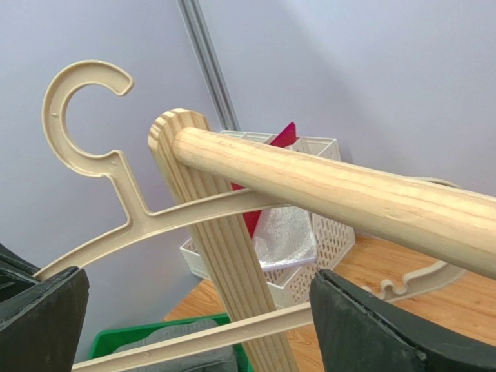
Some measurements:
fingertips to the rail located at 390,202 ... 8.4 cm
